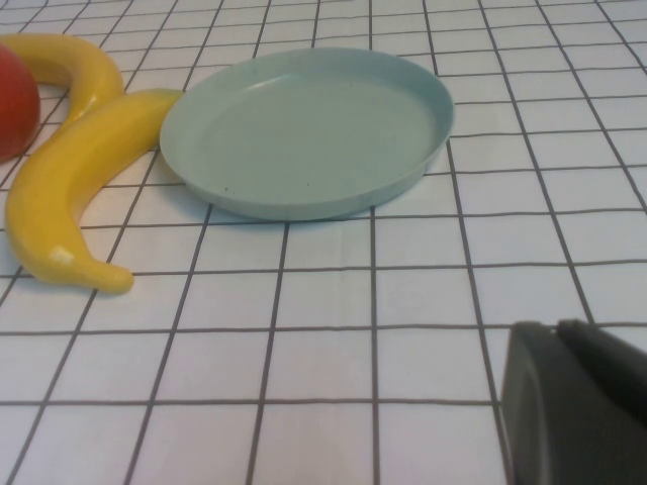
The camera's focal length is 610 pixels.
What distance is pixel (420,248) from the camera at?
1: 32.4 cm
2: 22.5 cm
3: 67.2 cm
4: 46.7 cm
1
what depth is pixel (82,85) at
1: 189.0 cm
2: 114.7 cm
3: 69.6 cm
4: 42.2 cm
4
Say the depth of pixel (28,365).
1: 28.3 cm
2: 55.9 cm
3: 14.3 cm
1
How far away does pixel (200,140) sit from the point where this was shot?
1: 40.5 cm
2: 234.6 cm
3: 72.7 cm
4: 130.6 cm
1
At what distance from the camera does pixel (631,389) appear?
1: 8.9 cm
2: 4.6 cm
1
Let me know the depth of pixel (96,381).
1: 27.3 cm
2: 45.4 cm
1
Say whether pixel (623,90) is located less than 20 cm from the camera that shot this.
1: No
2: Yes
1
